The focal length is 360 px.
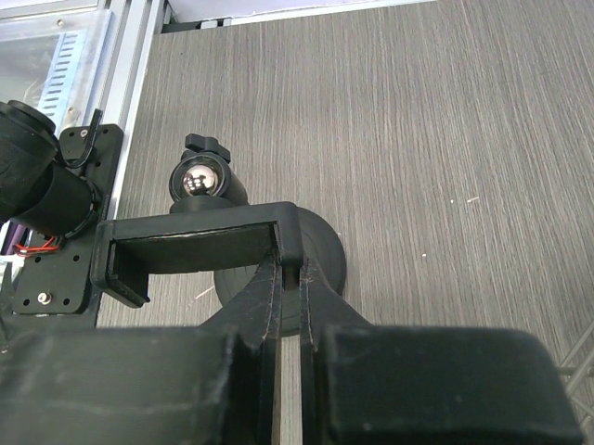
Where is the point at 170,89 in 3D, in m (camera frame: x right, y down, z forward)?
(-0.144, -0.149, 0.407)

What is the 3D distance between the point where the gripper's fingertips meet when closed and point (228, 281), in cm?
16.8

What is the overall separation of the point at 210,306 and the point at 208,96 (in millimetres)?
226

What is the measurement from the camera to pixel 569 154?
315 mm

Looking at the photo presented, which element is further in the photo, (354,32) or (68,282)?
(354,32)

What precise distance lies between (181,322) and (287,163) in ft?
0.566

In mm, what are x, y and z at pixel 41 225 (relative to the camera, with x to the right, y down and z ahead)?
(-223, 3, 312)

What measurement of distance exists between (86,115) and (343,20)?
0.310 metres

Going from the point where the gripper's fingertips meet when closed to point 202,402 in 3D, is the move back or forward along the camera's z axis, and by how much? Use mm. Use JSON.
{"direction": "back", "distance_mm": 111}

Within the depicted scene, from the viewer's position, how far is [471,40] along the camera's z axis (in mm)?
373

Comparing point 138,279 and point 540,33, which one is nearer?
point 138,279

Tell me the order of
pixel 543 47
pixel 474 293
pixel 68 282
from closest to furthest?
1. pixel 474 293
2. pixel 68 282
3. pixel 543 47

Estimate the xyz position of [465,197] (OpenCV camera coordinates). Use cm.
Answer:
(14.5, -2.2, 31.4)

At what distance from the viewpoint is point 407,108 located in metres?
0.354

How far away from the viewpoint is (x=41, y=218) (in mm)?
305

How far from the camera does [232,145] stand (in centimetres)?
36.7

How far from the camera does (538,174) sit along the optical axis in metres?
0.312

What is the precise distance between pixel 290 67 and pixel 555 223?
0.295 meters

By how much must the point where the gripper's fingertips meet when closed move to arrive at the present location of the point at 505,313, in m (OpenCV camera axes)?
(0.161, 0.052, 0.127)

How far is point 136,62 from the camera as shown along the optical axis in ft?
1.407

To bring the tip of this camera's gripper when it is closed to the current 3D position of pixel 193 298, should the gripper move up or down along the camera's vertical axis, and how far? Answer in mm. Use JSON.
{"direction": "down", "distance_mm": 48}

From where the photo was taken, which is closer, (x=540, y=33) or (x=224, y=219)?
(x=224, y=219)

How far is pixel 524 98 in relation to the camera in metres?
0.340

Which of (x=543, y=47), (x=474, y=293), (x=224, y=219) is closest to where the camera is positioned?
(x=224, y=219)

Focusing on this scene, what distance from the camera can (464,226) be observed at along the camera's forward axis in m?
0.305

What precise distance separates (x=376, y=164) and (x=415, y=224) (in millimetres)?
67

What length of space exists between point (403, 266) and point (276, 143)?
169 mm
